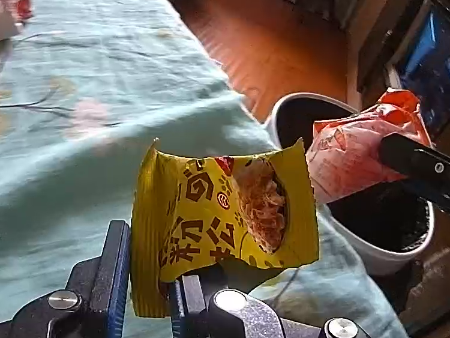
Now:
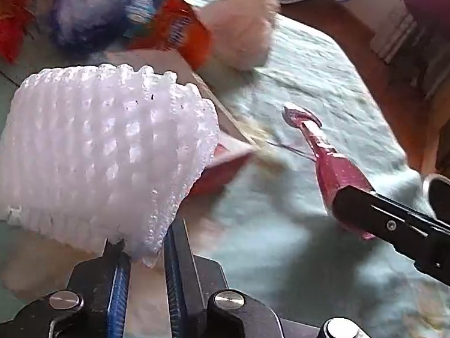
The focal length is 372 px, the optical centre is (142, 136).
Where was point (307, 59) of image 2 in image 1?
[95, 10]
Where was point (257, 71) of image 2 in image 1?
[13, 39]
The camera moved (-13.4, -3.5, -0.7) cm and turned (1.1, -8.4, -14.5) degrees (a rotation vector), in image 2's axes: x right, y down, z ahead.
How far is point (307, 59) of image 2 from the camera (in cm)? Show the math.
Same point in image 1: (95, 10)
Lens distortion: too large to triangulate
Depth by eye ≈ 34.8 cm
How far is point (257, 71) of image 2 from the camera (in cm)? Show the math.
Same point in image 1: (13, 39)
Lens distortion: too large to triangulate
Depth by eye ≈ 29.5 cm
